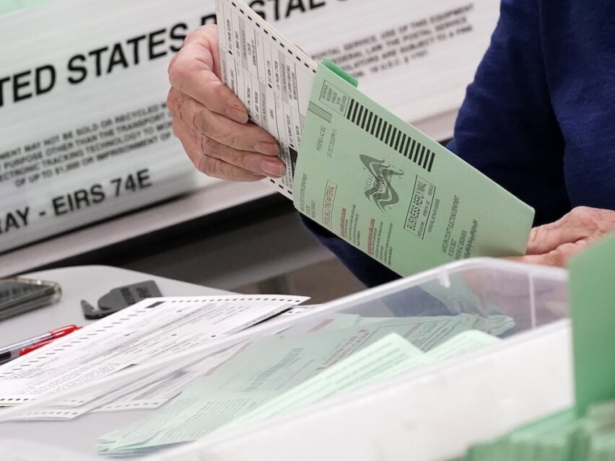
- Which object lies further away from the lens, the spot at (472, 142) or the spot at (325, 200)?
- The spot at (472, 142) is more distant.
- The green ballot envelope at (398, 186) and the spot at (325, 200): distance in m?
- ~0.090 m
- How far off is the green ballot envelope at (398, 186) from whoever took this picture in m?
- About 0.979 m.
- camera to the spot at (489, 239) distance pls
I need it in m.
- That's 0.972 m.
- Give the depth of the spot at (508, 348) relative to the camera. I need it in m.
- Roughly 0.686 m from the viewpoint.
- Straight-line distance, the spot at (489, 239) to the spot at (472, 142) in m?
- It's about 0.378 m.
